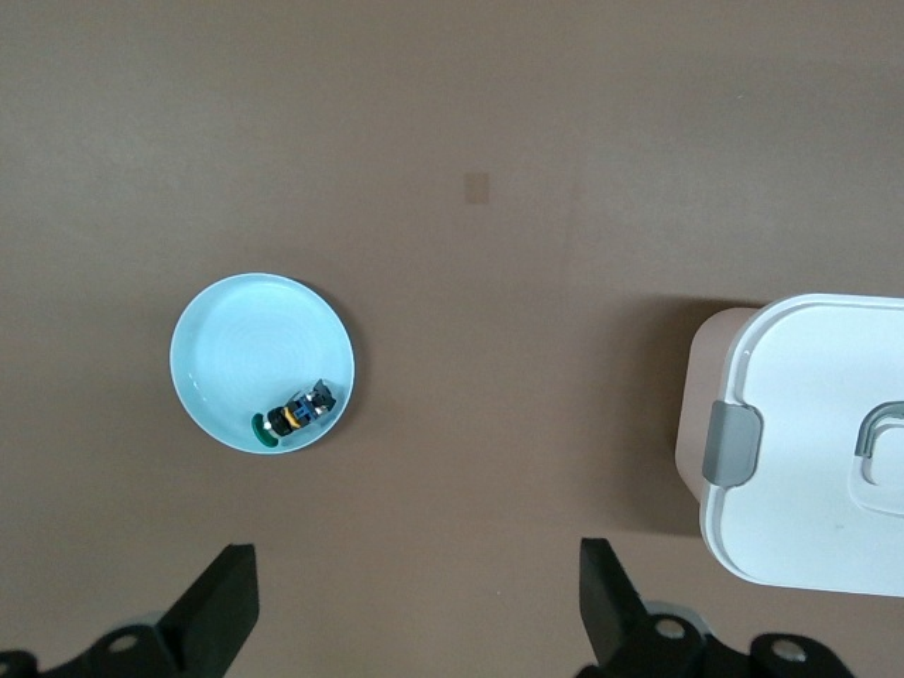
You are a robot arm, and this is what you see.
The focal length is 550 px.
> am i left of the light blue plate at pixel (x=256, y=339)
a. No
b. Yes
a. No
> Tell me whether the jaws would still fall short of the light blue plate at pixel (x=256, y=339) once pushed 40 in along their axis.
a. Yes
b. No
b. No
